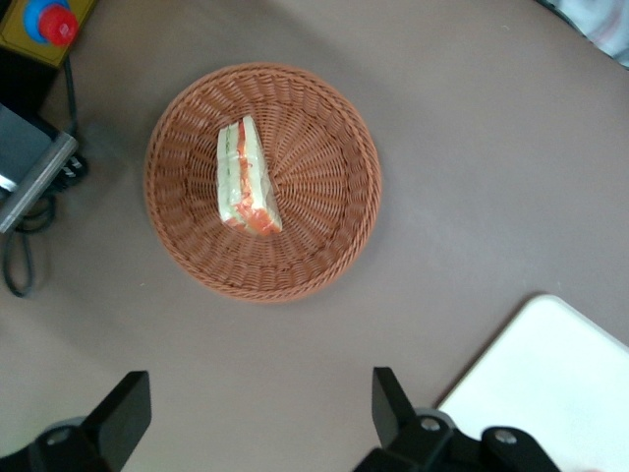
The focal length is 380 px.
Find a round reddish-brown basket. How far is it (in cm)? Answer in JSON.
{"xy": [324, 197], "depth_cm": 51.0}
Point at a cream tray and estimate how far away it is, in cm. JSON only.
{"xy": [555, 379], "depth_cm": 56.0}
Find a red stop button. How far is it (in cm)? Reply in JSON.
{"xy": [44, 25], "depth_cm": 41.9}
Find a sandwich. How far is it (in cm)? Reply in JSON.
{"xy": [246, 177], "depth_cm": 41.7}
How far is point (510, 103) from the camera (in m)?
0.495
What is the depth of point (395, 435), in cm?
11.1
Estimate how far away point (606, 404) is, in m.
0.566
